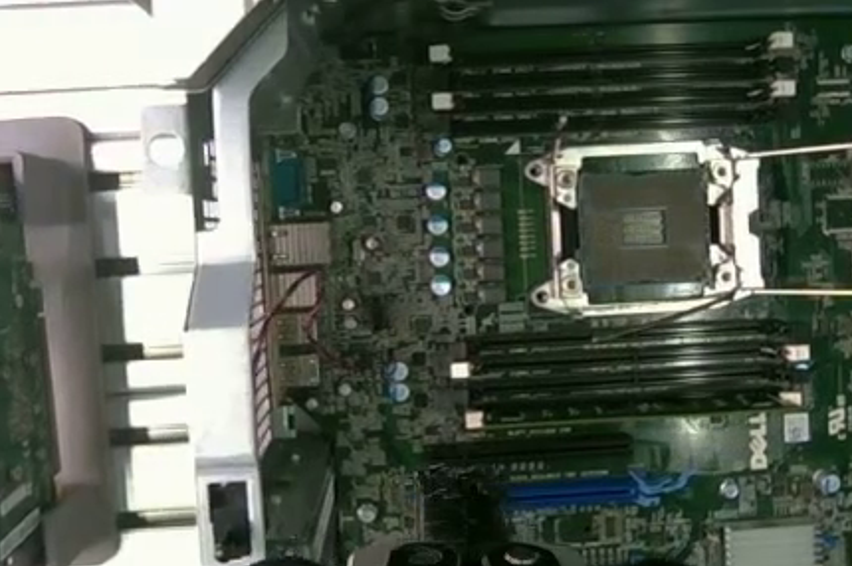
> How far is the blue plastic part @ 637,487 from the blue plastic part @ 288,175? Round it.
21 centimetres
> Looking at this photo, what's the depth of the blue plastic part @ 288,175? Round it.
Approximately 34 centimetres.
